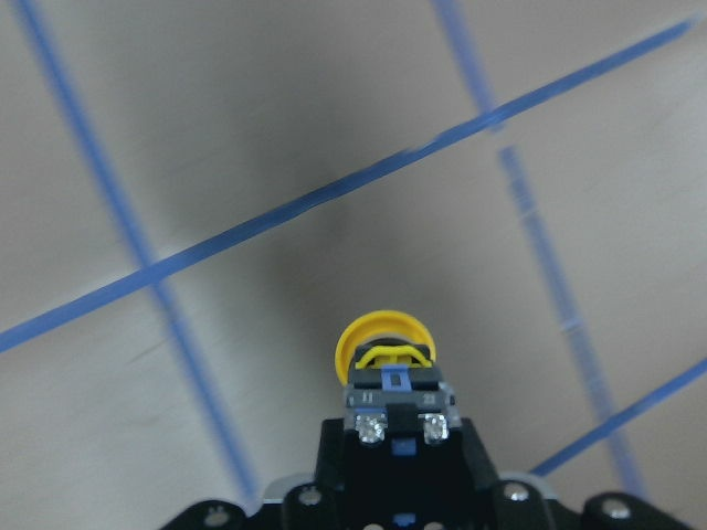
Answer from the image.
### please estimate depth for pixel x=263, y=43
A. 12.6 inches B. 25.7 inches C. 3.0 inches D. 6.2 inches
A

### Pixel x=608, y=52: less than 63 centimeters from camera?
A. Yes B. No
A

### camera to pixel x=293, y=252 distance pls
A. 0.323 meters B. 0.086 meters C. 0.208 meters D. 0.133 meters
A

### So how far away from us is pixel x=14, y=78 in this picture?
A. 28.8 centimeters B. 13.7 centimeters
A

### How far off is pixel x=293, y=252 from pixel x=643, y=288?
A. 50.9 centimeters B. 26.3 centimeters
B

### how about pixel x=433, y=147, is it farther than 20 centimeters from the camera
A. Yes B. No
A

